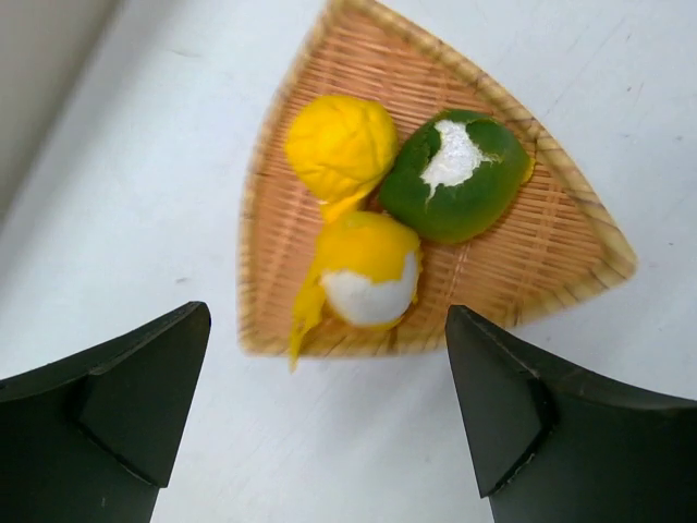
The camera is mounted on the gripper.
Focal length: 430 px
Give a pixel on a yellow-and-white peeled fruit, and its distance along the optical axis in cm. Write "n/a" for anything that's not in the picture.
(x=369, y=272), 22 cm
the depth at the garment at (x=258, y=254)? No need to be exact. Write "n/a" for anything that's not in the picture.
n/a
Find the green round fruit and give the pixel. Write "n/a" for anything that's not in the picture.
(x=457, y=181)
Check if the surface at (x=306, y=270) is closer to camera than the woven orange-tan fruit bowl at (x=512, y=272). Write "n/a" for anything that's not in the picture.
no
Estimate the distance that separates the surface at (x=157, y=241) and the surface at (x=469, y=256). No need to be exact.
around 23 cm
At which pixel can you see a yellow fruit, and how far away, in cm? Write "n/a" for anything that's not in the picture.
(x=340, y=145), 22 cm
